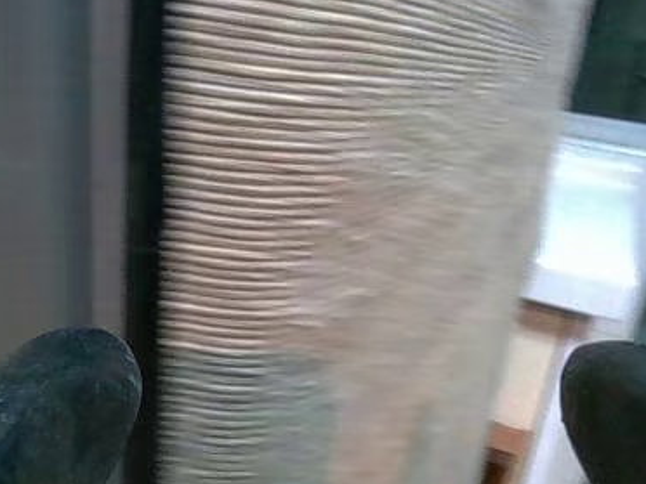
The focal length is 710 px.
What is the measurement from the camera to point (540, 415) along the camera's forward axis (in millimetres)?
624

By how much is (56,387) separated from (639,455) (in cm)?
6.6

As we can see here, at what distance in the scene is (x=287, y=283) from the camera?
0.407 ft

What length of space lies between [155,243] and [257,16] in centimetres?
3.9

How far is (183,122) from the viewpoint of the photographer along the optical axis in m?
0.109

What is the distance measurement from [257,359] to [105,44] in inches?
2.30

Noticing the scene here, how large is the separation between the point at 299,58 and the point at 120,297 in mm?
49

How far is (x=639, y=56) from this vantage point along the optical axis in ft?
3.266

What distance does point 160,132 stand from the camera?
109 millimetres

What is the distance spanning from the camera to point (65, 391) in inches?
2.93

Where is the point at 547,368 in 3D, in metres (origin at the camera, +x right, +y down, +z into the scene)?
(0.195, 0.112, 0.616)

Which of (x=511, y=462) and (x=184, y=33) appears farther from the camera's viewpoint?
(x=511, y=462)

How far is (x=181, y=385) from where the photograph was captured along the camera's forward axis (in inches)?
4.83

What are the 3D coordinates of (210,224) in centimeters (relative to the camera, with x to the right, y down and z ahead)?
(-1.8, -0.3, 11.5)

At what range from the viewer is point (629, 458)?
84mm

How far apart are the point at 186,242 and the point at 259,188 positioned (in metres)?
0.015

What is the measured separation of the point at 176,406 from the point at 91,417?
4.3 centimetres

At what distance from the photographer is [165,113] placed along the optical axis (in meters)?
0.108

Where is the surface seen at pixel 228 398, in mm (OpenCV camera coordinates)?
(-17, 29, 126)
